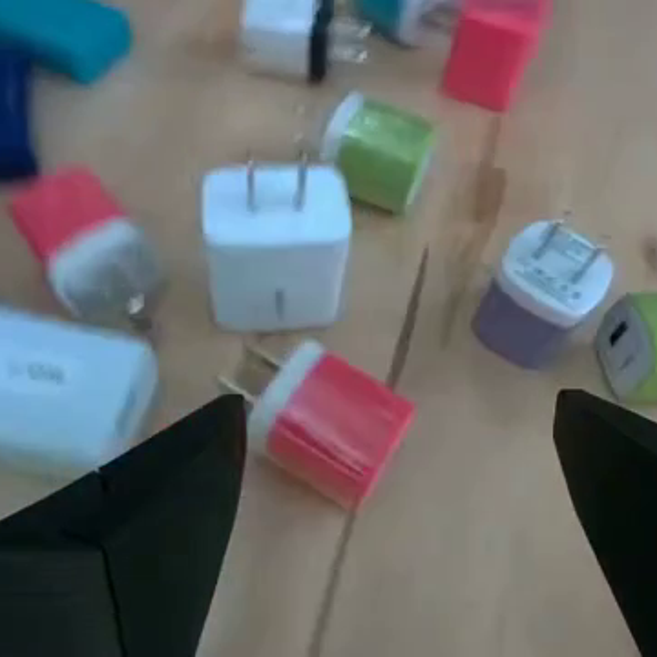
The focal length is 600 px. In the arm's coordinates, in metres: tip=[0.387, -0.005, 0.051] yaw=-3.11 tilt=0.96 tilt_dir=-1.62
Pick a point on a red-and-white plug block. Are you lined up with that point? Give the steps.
Red-and-white plug block: pixel (327, 420)
Going straight down, the gripper lands at: (375, 523)
Gap right in the image ~ -0.015 m
Gap up in the image ~ 0.017 m
Image right, in the arm's axes = (cos(yaw), sin(yaw)) = (cos(-3.11), sin(-3.11)) = (-1.000, -0.032)
Image up, in the arm's axes = (-sin(yaw), cos(yaw)) = (0.032, -1.000)
Move = gap right * image right + gap up * image up = -0.015 * (-1.000, -0.032) + 0.017 * (0.032, -1.000) = (0.016, -0.017) m
Target = tip + move = (0.387, -0.005) + (0.016, -0.017) = (0.403, -0.022) m
Length of the move = sqrt(0.016**2 + (-0.017)**2) = 0.023 m
Lined up (within 0.02 m)? 0.023 >= 0.02, so no
